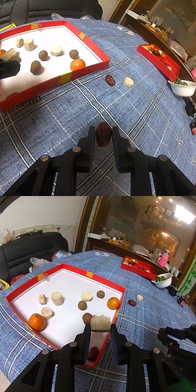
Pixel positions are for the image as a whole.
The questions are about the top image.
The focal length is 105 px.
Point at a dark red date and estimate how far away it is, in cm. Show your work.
Pixel: (103, 134)
Edge pixels: (103, 121), (103, 147)
Apparent size = 147 - 121 = 26 px
Actual size ≈ 3.1 cm
Depth = focal length * actual size / apparent size = 105 * 3.1 / 26 = 12.5 cm
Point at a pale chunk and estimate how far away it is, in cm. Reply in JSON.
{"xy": [128, 82], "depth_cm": 25.8}
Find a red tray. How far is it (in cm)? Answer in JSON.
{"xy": [85, 71], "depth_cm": 21.4}
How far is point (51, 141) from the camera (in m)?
0.138
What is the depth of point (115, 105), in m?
0.222
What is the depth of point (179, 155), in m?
0.234
